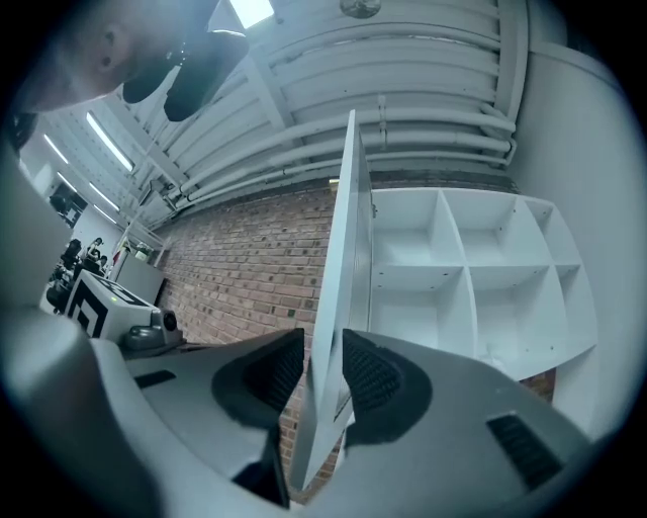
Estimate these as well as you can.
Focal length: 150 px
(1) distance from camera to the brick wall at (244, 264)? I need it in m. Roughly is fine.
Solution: 0.98m.
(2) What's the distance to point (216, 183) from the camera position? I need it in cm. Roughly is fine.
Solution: 133cm.
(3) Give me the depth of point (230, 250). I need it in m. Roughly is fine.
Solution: 1.10m.
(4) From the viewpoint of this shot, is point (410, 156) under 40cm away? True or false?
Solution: False.
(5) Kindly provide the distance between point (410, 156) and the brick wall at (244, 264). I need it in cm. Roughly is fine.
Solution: 139cm.
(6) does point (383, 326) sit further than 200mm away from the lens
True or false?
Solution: True.
